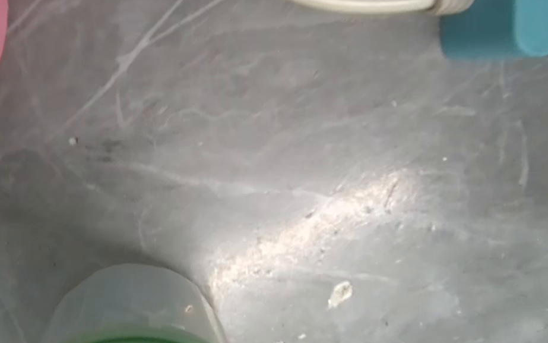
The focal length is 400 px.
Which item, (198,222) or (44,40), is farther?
(198,222)

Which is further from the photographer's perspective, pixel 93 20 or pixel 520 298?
pixel 520 298

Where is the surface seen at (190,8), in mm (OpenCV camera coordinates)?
(-32, -58, 153)

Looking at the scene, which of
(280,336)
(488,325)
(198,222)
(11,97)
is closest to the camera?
(11,97)

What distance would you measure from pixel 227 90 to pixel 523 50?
97 millimetres

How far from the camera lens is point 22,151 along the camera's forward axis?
14.0cm

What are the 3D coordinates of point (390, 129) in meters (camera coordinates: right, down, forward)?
(0.043, -0.015, 0.189)

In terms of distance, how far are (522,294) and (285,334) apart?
11.0 centimetres

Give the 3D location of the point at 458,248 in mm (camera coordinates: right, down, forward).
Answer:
(76, 33, 211)

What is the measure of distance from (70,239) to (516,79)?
19.2 centimetres

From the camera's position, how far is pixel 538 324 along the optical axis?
9.18 inches

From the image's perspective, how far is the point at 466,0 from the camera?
0.565 feet

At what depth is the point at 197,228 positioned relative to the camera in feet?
0.558

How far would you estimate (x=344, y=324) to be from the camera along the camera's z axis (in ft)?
0.664

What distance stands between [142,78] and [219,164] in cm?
4.6

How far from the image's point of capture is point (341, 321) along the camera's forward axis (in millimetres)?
202

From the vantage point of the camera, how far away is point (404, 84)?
18.7cm

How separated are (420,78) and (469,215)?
63 millimetres

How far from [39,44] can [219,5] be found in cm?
7.0

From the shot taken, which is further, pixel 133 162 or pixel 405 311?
pixel 405 311

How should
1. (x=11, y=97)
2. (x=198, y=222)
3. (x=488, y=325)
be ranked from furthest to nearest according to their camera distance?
1. (x=488, y=325)
2. (x=198, y=222)
3. (x=11, y=97)

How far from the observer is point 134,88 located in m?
0.151

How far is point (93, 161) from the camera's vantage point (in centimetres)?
15.0
